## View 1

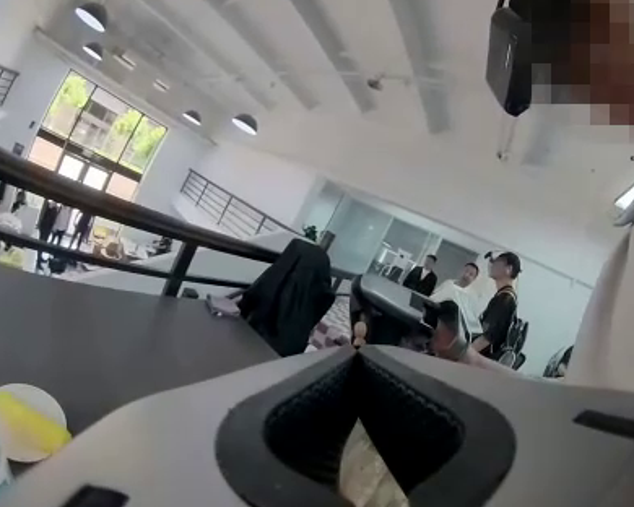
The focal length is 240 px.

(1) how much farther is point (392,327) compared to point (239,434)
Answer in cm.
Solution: 20.2 cm.
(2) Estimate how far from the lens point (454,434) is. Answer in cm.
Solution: 5.4 cm.
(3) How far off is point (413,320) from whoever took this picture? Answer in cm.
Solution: 25.1 cm.
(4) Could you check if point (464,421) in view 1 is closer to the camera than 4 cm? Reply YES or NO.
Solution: NO.
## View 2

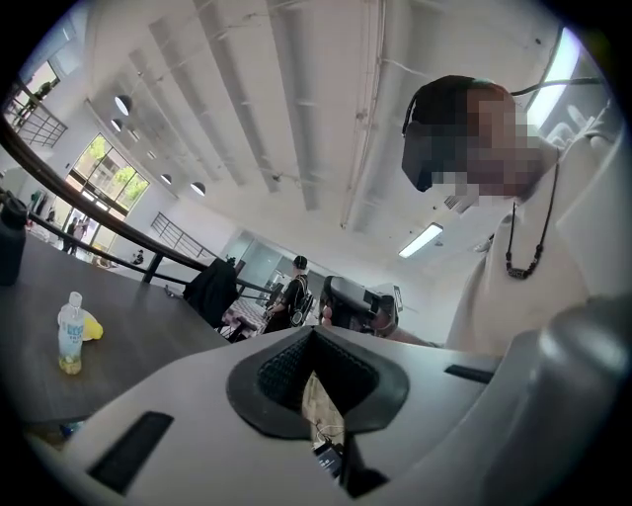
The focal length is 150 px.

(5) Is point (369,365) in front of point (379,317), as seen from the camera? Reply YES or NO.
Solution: YES.
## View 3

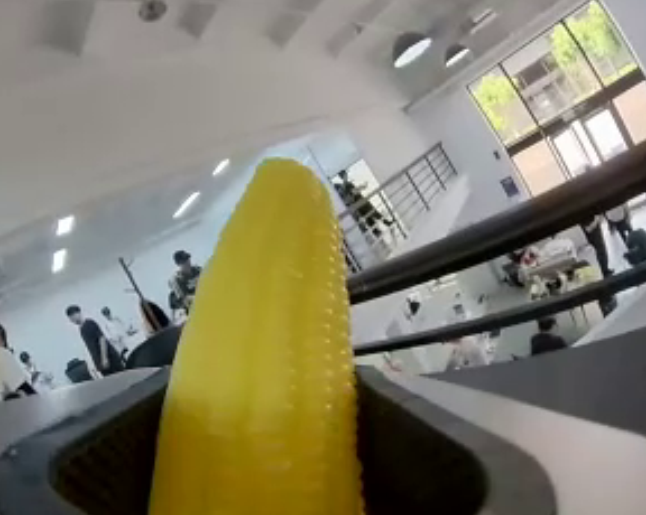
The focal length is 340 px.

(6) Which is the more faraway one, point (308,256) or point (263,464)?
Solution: Point (308,256).
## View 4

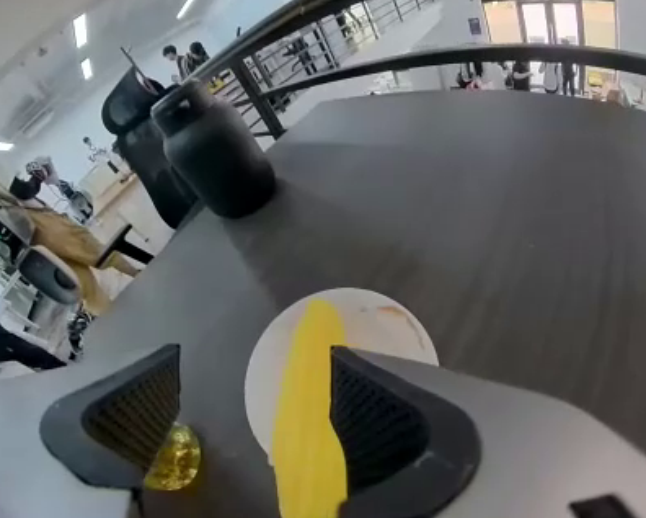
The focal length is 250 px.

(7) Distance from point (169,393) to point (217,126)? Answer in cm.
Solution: 32.4 cm.
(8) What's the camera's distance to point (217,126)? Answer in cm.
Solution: 28.4 cm.
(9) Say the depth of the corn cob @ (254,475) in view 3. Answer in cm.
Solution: 6.6 cm.
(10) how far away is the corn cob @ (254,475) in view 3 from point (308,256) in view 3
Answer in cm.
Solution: 5.7 cm.
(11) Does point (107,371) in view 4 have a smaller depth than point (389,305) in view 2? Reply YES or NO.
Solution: YES.
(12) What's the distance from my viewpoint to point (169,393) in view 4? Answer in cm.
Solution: 7.4 cm.
